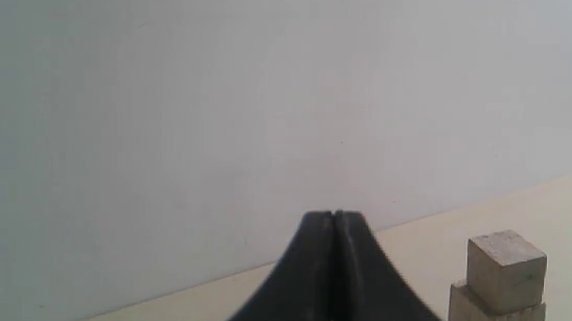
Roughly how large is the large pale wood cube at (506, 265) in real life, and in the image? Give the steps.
Actual size ≈ 5.9 cm
Opposite edges: (506, 230), (506, 313)
Size in pixels = 313 − 230 = 83 px
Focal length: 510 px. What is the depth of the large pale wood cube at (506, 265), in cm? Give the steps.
Distance = focal length × actual size / size in pixels = 510 × 5.9 / 83 = 36.3 cm
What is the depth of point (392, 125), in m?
0.771
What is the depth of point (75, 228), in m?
0.606
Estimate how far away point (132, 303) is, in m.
0.666
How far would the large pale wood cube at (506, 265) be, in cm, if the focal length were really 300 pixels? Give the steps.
Distance = focal length × actual size / size in pixels = 300 × 5.9 / 83 = 21.3 cm
